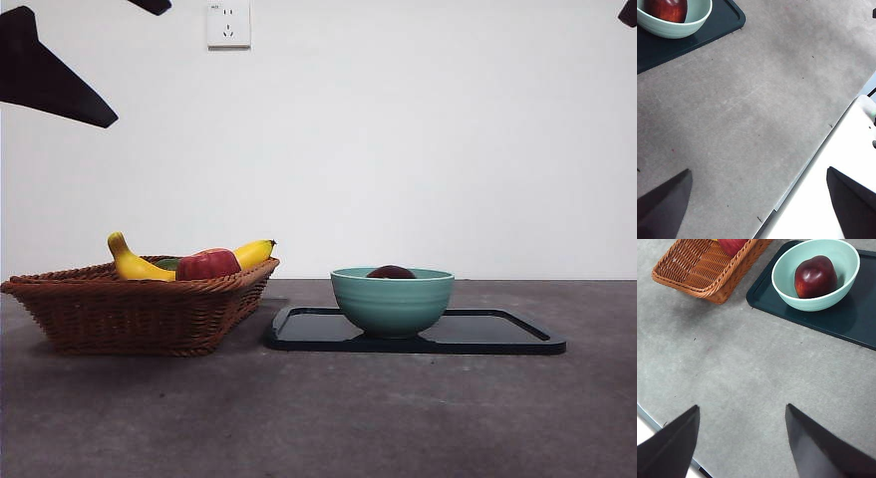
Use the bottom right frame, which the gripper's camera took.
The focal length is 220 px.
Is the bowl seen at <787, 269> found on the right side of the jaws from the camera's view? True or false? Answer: true
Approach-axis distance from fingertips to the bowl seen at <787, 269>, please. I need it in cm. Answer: 28.8 centimetres
